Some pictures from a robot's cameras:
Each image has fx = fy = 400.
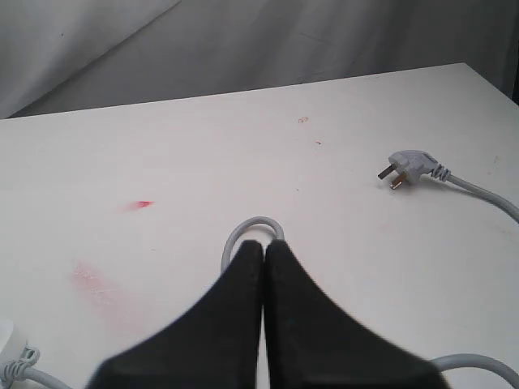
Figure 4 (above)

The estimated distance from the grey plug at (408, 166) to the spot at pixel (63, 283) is 0.344 meters.
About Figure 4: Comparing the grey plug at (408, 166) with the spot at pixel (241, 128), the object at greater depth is the spot at pixel (241, 128).
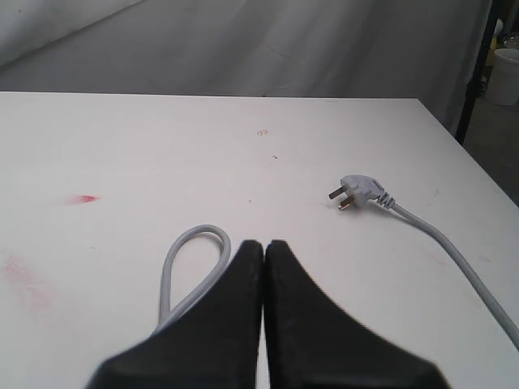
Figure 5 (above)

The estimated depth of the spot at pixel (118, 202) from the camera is 0.428 meters.
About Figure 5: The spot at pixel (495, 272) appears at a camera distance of 0.365 meters.
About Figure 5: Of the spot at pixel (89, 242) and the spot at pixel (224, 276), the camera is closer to the spot at pixel (224, 276).
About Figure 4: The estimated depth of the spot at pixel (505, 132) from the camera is 0.476 meters.
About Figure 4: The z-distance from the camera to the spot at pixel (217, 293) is 0.084 meters.
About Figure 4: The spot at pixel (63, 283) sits 0.365 meters from the camera.
